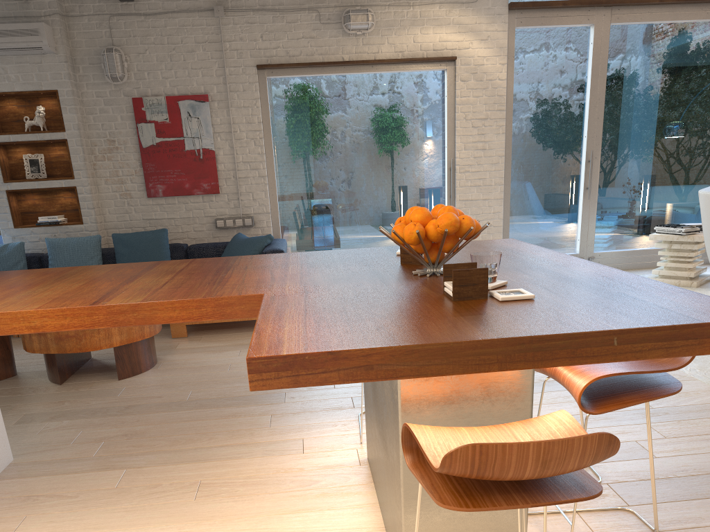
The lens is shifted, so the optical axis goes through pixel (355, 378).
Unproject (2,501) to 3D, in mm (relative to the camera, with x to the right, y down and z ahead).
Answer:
(-1507, 527, 2583)

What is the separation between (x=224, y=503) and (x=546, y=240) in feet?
18.5

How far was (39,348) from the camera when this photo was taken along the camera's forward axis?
12.8 ft

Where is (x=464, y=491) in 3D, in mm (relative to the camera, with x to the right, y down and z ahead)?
(232, 238, 1274)

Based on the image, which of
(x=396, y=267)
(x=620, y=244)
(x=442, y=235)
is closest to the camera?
(x=442, y=235)

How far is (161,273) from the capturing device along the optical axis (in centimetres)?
236

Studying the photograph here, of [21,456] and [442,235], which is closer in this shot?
[442,235]

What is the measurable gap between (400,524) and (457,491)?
54 centimetres

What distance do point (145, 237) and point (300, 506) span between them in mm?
4365

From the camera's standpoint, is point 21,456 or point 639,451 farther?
point 21,456

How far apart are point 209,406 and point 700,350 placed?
2768mm

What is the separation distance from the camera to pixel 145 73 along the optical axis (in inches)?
234

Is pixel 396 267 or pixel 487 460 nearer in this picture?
pixel 487 460

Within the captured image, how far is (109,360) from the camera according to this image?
458 centimetres

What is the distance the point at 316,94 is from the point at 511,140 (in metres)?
2.13

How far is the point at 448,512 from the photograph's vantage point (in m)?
1.74

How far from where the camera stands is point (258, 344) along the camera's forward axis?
129 centimetres

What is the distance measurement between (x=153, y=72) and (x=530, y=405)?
5.84 meters

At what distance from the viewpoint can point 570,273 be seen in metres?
1.90

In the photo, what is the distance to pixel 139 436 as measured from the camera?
10.4 feet

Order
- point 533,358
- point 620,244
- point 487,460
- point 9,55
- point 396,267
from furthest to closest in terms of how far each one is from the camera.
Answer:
point 620,244 > point 9,55 > point 396,267 > point 533,358 > point 487,460

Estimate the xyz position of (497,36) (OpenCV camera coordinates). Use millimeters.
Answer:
(1445, -3475, 6132)

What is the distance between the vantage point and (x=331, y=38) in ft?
19.7
